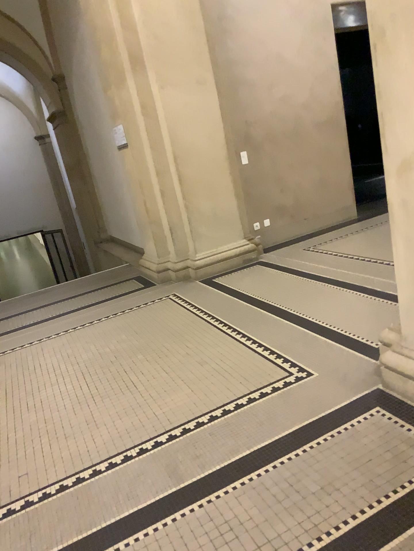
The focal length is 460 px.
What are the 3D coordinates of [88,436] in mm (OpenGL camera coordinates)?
(-648, -925, -2516)

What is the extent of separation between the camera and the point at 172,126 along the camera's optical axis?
193 inches

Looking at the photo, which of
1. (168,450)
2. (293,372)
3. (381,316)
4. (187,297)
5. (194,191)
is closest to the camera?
(168,450)

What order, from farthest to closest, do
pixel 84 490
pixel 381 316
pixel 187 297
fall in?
pixel 187 297, pixel 381 316, pixel 84 490

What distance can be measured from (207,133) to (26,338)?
2773mm

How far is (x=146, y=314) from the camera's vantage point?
14.2 feet

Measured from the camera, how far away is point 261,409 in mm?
2424

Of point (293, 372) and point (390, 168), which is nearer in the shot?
point (390, 168)

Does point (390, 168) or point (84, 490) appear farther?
point (84, 490)

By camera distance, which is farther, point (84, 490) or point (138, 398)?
point (138, 398)

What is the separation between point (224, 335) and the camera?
3.47m

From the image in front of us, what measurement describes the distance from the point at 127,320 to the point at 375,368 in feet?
7.86

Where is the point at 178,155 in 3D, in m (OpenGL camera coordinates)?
(-0.29, 1.24, -4.93)

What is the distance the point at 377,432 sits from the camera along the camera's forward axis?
6.74ft

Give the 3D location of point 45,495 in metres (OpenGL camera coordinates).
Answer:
(-0.75, -1.05, -2.12)

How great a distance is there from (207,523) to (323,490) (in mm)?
471

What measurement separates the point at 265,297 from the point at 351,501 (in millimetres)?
2414

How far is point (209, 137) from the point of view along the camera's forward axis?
488 centimetres

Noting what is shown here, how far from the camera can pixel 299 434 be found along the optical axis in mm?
2152

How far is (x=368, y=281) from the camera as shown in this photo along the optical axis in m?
3.88

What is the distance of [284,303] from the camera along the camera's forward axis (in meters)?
3.81

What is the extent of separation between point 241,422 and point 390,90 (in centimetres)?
170

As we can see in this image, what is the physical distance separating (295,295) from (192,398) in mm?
1611
